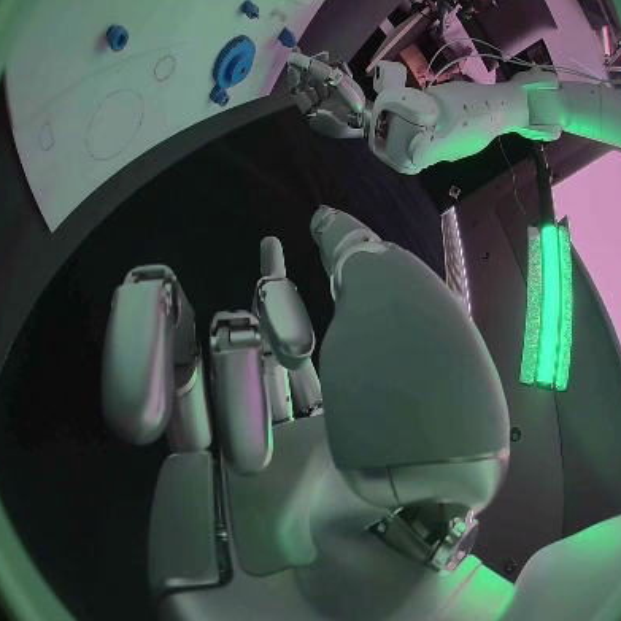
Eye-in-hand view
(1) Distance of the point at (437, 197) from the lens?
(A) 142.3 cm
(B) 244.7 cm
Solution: B
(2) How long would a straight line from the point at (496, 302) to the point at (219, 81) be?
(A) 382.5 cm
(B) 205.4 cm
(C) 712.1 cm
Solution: B
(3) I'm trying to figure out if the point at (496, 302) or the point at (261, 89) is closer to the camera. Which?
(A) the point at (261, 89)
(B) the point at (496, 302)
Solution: A
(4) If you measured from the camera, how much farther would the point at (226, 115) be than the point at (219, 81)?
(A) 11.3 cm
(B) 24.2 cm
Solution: A
